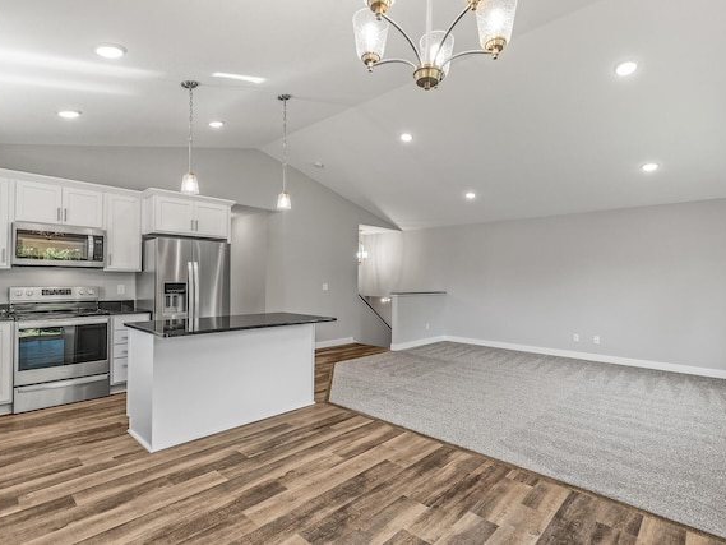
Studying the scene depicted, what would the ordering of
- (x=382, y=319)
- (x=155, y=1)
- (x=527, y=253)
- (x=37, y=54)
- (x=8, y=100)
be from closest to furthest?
(x=155, y=1) → (x=37, y=54) → (x=8, y=100) → (x=527, y=253) → (x=382, y=319)

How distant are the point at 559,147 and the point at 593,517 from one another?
151 inches

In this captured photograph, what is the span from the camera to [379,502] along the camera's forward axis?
2285mm

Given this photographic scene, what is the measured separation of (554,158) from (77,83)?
4804 millimetres

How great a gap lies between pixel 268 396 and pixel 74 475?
1.44m

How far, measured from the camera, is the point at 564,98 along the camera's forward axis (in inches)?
150

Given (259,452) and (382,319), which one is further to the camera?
(382,319)

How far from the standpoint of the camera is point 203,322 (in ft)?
11.2

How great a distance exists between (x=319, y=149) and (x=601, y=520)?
5.30 m

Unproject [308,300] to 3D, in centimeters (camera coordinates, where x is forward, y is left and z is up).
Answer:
(688, 93, -48)

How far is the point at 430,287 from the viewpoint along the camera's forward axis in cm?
830

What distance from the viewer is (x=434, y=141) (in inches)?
198

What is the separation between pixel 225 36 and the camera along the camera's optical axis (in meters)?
2.62

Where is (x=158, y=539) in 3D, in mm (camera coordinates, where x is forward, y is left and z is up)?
(1958, 985, -1290)

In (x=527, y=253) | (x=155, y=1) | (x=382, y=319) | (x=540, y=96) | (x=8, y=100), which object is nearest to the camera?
(x=155, y=1)

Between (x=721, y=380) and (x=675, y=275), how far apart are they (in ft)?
4.67

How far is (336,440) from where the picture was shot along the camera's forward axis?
10.3ft

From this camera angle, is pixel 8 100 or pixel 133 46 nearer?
pixel 133 46

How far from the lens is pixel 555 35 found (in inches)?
123

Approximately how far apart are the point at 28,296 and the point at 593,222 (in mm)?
7305

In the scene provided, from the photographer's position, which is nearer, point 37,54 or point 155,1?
point 155,1

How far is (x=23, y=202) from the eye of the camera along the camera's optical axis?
12.8 ft

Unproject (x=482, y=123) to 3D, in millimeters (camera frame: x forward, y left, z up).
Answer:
(4456, -1351, 1676)
